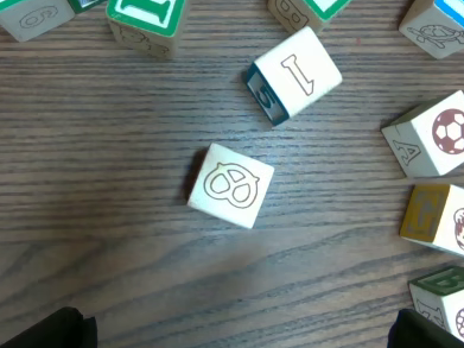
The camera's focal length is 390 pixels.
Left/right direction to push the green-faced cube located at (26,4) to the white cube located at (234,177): right.
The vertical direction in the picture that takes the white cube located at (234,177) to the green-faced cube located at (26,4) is up.
